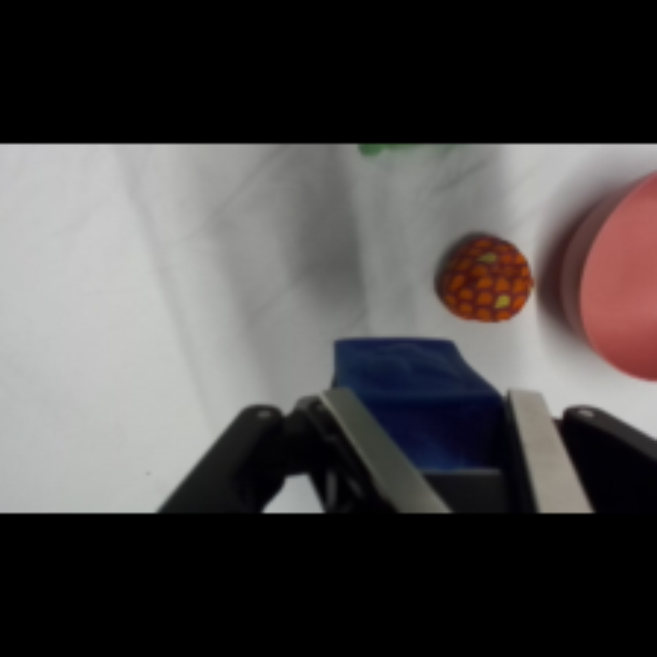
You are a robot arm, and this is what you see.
What's the camera depth reading for the pink bowl at (611, 265)?
It's about 32.5 cm away.
Before I do anything, I need to know how wide the orange patterned ball at (488, 283) is.
That'd be about 6.7 cm.
How far is the orange patterned ball at (488, 283) from the pink bowl at (611, 265)?
14.4 cm or so.
